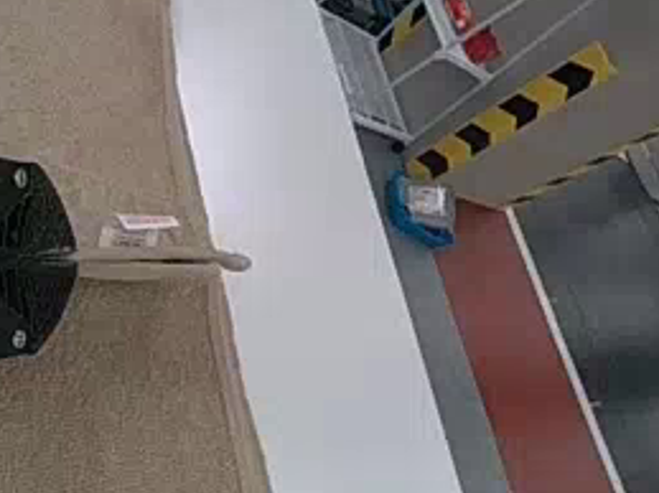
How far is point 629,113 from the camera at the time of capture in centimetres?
225.9

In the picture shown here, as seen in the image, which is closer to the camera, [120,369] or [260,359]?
[120,369]

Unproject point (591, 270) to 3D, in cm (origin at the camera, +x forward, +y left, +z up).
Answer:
(358.1, -158.1, -15.0)

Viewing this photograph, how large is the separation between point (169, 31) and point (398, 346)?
0.27 meters

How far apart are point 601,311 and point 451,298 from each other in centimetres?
165.6

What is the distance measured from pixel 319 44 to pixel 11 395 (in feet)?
1.40

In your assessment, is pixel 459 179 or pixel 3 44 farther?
pixel 459 179

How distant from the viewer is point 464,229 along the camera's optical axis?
2.53 meters

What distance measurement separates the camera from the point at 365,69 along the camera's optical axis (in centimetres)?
232.2

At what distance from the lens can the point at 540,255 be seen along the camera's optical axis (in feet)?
10.07

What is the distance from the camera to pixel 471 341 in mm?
2160

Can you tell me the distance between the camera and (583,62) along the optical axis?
1.93 m

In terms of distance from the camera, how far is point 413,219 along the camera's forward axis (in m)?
2.10

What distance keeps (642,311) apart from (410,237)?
8.633 feet

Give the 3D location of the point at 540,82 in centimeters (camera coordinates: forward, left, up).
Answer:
(201.3, -71.9, 56.6)

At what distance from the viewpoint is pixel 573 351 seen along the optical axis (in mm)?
2823

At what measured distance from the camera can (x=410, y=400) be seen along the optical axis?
0.40 m

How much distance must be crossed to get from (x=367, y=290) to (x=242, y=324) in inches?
4.94

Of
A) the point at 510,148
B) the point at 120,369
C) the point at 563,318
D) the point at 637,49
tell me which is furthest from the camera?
the point at 563,318

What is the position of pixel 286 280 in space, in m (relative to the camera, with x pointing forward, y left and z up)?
(0.363, 0.029, -0.023)

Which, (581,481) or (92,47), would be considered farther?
(581,481)

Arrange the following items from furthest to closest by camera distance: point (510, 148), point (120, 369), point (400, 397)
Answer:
point (510, 148)
point (400, 397)
point (120, 369)

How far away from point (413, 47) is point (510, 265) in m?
1.10
